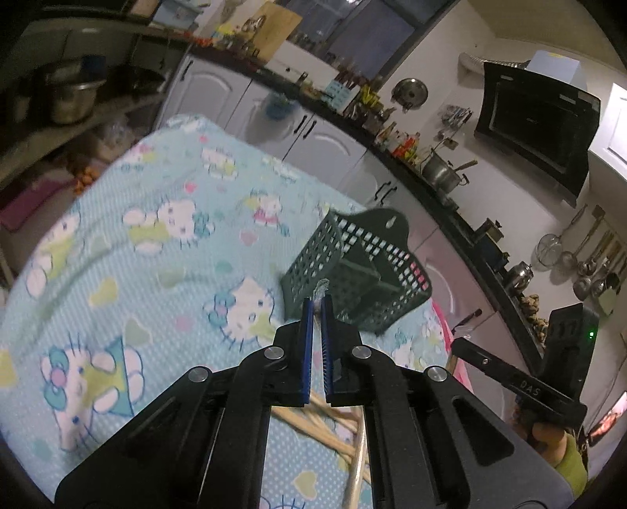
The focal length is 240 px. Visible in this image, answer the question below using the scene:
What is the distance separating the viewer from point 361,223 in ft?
0.977

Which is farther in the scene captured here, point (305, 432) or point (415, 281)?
point (415, 281)

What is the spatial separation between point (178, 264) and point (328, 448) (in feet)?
0.825

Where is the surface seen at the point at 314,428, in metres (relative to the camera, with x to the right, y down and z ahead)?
(0.002, 0.173, 0.186)

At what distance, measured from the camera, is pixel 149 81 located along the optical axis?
766 mm

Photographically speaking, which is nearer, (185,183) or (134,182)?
(134,182)

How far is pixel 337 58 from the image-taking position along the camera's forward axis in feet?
4.855

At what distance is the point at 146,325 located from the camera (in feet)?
0.560

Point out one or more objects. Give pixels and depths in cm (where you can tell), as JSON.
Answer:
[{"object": "range hood", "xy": [537, 129]}, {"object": "blue cloth", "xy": [157, 255], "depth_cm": 22.7}, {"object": "dark green lattice utensil holder", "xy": [355, 274], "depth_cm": 25.0}]

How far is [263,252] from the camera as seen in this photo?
13.52 inches

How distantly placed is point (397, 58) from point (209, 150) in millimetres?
1971

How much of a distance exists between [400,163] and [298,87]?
0.937 meters

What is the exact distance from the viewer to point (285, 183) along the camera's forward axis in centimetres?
55.6

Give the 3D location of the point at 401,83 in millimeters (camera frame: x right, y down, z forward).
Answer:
(721, -1365, 1545)

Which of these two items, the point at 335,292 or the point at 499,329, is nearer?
the point at 335,292

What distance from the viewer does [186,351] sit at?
180 millimetres

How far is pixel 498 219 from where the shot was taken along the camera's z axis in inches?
41.76

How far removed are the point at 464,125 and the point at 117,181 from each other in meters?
2.073
